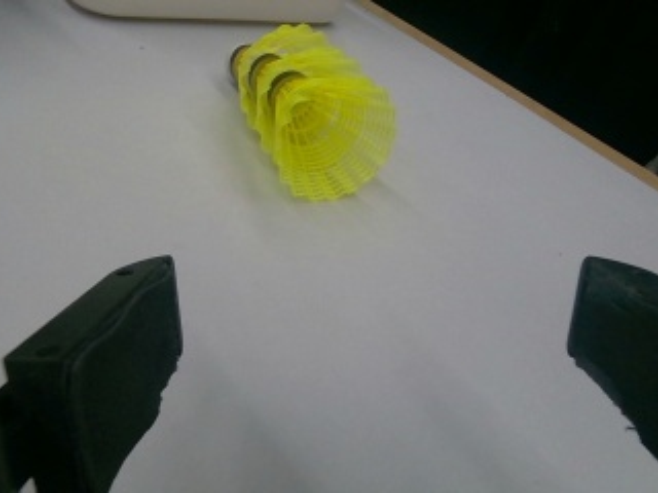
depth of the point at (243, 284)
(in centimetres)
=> around 17.9 cm
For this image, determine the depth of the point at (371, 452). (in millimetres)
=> around 143 mm
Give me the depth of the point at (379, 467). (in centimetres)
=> around 14.0 cm
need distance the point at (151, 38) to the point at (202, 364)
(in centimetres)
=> around 26.5 cm
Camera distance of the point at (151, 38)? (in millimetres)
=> around 317 mm
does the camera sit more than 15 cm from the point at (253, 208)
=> yes
